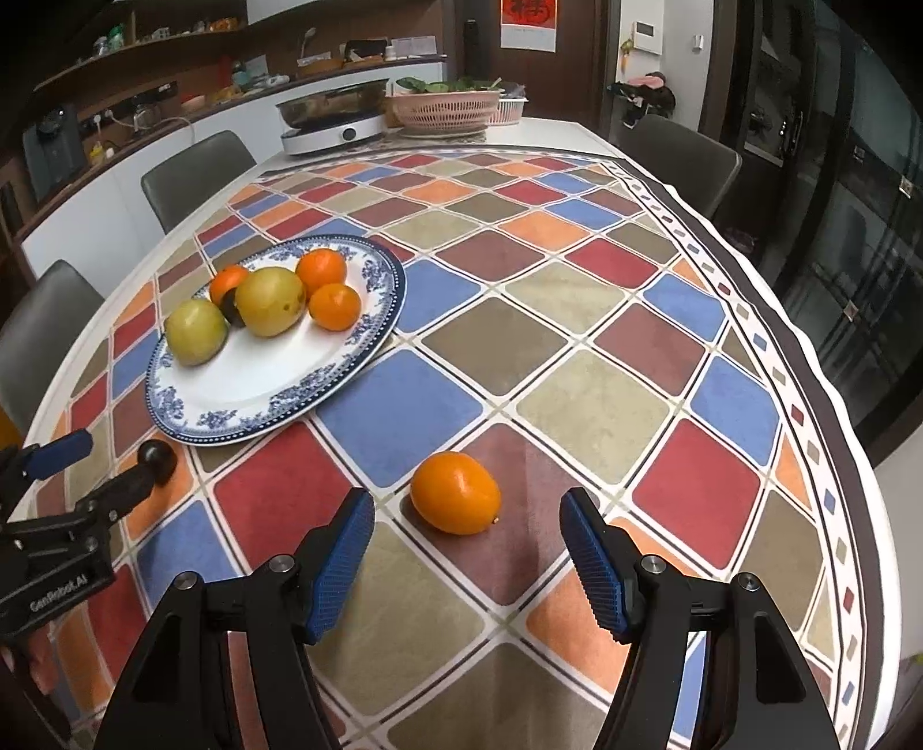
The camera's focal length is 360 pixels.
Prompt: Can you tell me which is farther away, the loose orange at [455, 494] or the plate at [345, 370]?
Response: The plate

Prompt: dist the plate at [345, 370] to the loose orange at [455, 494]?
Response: 9 centimetres

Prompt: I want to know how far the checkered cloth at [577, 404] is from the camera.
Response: 19 centimetres

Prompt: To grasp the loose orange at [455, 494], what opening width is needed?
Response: 4 centimetres

